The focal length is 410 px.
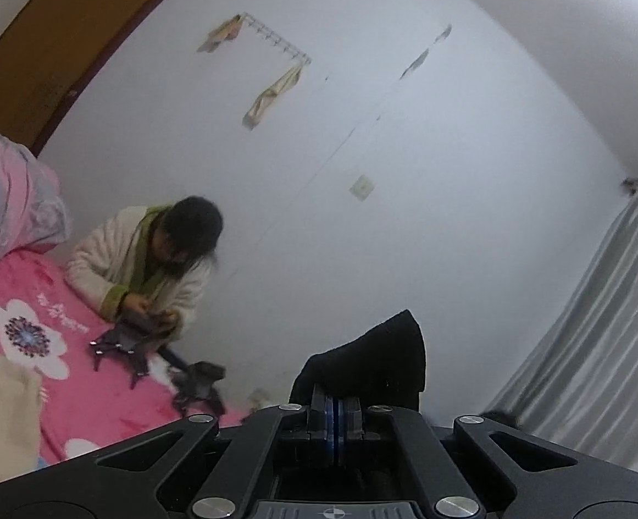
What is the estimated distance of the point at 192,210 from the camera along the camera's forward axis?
3.738ft

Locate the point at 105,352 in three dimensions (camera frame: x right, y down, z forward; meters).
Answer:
(-0.535, 0.222, 0.915)

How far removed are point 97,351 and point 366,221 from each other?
1.287 metres

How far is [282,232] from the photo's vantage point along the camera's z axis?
1.803 meters

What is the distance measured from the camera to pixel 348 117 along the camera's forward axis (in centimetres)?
181.2

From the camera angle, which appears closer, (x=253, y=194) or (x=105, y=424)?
(x=105, y=424)

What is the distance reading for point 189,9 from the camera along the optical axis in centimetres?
168.6

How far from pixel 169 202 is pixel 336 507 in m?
1.825

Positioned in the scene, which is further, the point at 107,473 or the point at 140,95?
the point at 140,95

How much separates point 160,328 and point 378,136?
130.0 centimetres

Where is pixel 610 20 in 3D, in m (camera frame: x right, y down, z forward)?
(1.239, -1.083, 1.237)

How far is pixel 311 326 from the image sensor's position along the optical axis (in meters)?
1.834

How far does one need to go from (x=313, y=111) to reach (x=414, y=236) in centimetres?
73.1

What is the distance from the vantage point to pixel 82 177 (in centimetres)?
167.2

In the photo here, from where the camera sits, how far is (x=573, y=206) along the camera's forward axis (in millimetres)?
1946

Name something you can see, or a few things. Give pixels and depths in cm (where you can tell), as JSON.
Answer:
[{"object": "seated person", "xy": [153, 272], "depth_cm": 118.3}, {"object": "black garment", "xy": [378, 357]}]

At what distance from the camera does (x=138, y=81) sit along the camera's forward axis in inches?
66.25

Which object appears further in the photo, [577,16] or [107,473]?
[577,16]
